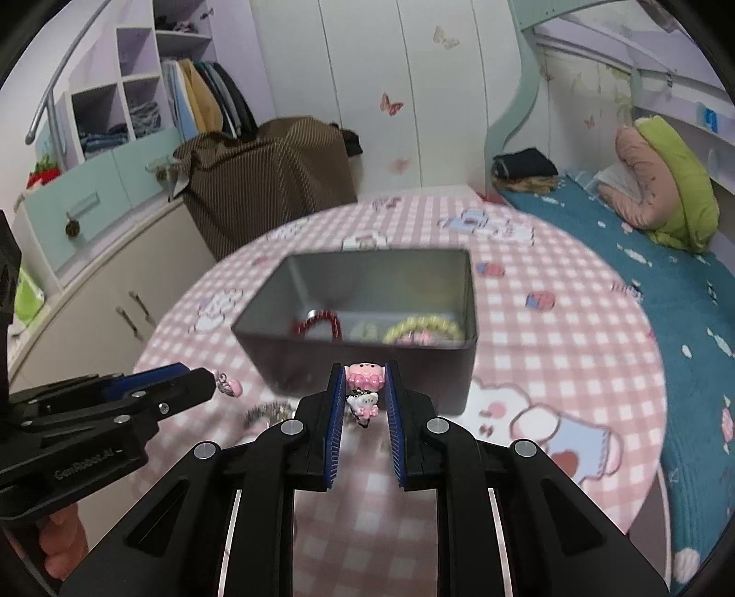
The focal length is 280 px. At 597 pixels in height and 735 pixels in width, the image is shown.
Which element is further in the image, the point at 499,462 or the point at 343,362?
the point at 343,362

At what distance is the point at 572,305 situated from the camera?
8.36 inches

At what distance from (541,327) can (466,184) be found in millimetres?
1516

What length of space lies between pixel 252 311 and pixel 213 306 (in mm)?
173

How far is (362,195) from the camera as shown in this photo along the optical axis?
1.542 metres

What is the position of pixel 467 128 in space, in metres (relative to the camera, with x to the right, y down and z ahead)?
(0.574, -0.960, 1.247)

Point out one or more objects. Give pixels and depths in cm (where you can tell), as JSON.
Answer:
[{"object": "yellow-green beaded bracelet", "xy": [425, 326]}, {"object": "red beaded bracelet", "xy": [317, 318]}, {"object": "open rectangular metal tin", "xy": [358, 270], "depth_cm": 22.6}]

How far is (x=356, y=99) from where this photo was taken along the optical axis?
1221 millimetres

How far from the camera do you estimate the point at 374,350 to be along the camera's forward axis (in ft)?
0.458

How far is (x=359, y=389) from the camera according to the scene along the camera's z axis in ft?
0.413

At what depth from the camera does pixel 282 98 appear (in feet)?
3.979

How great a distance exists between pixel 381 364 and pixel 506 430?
93mm

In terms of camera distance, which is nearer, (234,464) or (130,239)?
(234,464)

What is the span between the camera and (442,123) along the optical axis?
1256 mm

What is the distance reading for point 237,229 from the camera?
950 millimetres

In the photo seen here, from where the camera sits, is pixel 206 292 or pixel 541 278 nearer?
pixel 541 278

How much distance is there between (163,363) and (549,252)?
0.459 metres

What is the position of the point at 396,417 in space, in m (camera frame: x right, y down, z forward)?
(0.011, 0.035, 0.085)
